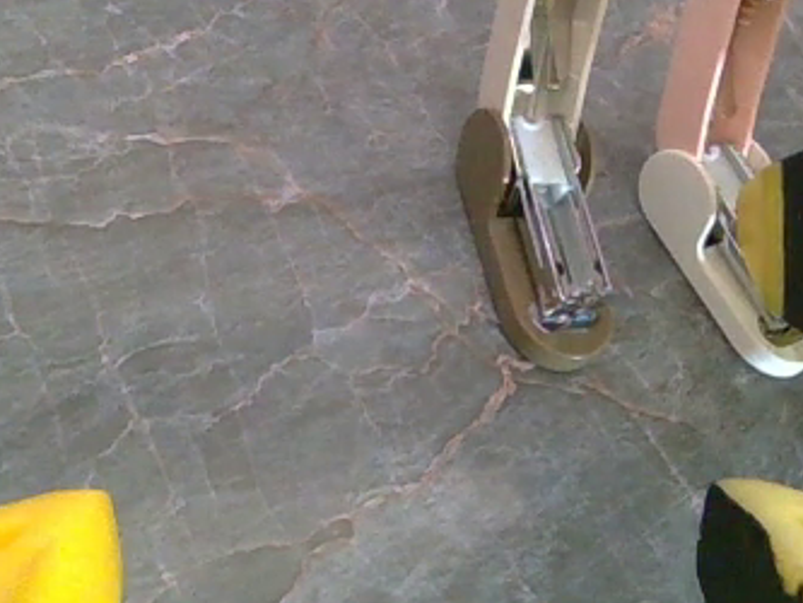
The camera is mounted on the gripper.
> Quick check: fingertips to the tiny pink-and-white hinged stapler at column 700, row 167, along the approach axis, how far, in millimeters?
approx. 156 millimeters
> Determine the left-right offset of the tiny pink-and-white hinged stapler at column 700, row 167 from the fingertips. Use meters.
0.076 meters to the right
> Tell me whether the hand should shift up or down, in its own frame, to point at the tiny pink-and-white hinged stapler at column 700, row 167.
down
